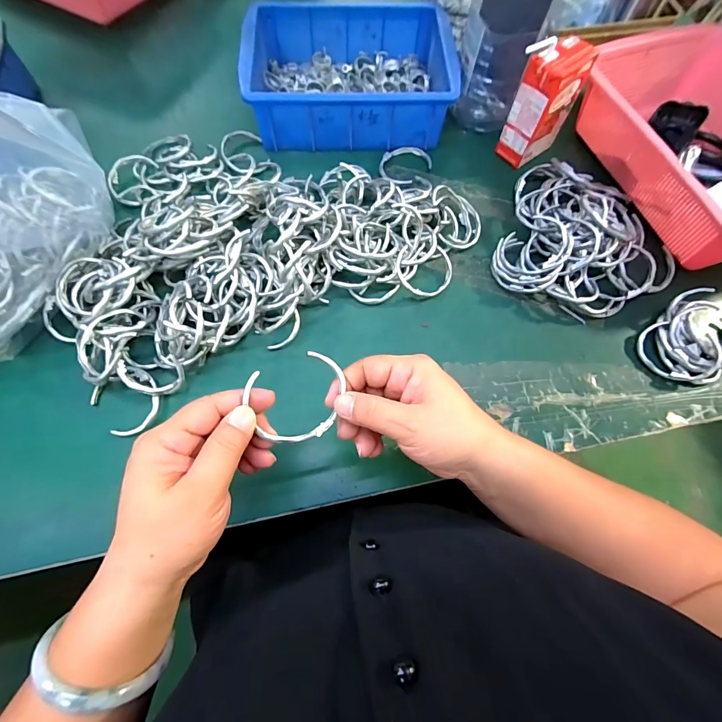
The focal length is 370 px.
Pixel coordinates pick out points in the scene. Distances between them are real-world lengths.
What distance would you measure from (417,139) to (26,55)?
0.553m

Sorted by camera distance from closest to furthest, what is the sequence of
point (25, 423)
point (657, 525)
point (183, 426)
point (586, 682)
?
point (586, 682)
point (183, 426)
point (657, 525)
point (25, 423)

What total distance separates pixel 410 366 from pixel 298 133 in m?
0.355

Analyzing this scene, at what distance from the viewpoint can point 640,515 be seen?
0.833 feet

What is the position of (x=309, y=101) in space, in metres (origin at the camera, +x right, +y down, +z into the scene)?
(-0.057, -0.287, 0.405)

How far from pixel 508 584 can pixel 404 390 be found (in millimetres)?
119

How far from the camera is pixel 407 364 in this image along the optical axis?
0.801ft

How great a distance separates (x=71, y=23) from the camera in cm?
54.2

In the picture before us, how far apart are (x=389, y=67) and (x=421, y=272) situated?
11.90 inches

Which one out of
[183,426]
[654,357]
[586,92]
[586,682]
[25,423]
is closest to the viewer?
[586,682]

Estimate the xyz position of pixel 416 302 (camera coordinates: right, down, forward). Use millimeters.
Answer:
(59, -62, 388)

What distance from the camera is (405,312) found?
0.384 meters

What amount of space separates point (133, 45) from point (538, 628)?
2.624 ft

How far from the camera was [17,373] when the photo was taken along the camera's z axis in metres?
0.343

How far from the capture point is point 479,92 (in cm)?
45.6

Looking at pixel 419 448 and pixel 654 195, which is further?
pixel 654 195

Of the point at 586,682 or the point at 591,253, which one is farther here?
the point at 591,253

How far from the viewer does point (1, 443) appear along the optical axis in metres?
0.322

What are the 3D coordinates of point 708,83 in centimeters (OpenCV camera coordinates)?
(43.6, -34.8, 46.0)

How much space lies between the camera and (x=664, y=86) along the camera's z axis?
47.5 cm

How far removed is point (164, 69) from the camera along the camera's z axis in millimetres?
517

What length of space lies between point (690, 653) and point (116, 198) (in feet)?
1.913

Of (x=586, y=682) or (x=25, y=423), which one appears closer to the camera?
(x=586, y=682)
